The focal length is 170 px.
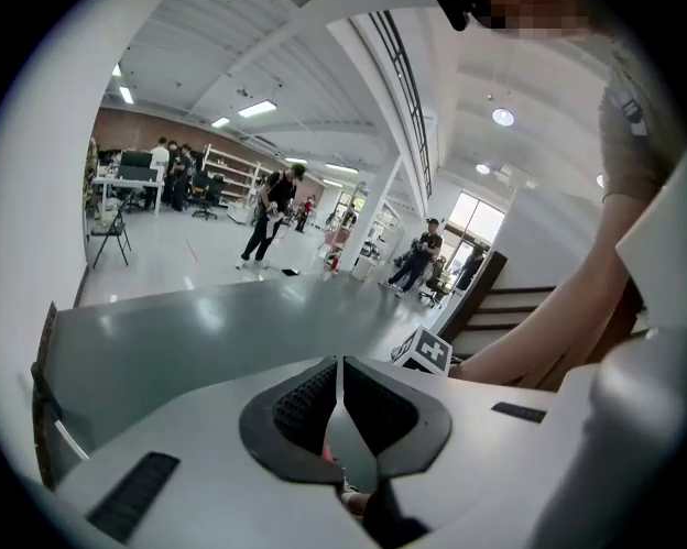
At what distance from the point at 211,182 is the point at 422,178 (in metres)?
5.619

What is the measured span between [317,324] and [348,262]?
1.985 metres

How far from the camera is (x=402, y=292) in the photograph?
3.446m

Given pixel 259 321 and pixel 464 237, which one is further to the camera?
pixel 464 237

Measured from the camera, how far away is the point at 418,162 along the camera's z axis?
312.8 cm

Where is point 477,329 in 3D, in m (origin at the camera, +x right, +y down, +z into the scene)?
(1.405, 0.577, 1.432)

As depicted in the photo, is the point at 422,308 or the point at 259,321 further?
the point at 422,308

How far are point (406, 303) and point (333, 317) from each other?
1.980 m

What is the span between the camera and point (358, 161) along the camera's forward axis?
4206 mm

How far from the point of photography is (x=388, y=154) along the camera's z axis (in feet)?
8.536

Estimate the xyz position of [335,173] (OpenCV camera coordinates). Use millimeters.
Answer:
(-282, -3575, 5326)

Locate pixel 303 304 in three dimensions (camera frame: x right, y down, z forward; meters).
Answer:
(-0.410, 0.304, 1.654)

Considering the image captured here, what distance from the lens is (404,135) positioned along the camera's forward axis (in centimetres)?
224.7

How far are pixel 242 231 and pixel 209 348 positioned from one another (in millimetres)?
3827

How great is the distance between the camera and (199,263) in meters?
1.871

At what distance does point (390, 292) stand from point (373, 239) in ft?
5.258

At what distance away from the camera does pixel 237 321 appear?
105.4 cm

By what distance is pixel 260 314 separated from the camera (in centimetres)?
124.5

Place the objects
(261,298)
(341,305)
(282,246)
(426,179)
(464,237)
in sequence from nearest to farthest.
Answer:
(261,298) < (341,305) < (282,246) < (426,179) < (464,237)

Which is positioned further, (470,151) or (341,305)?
(470,151)

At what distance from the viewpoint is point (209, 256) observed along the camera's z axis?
6.972 ft

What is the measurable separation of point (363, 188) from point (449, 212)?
16.606ft

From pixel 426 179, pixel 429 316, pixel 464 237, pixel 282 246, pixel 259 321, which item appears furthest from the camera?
pixel 464 237
